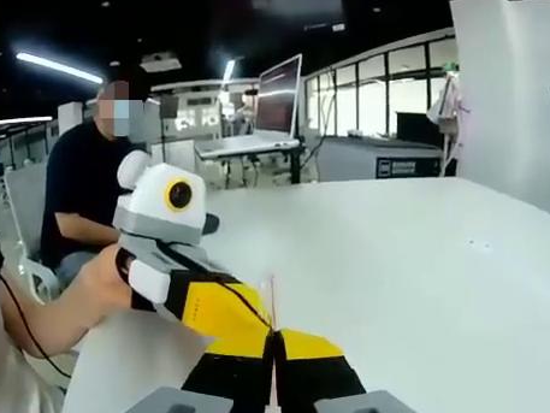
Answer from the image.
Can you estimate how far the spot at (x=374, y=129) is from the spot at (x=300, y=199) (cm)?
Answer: around 441.8cm
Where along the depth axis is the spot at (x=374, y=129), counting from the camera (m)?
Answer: around 4.417m
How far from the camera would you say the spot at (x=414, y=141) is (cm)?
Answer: around 297.0cm
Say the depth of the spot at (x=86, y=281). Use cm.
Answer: around 19.0cm
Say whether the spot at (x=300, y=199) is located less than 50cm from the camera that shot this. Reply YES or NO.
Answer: NO
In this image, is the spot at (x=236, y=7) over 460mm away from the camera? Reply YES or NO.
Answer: YES
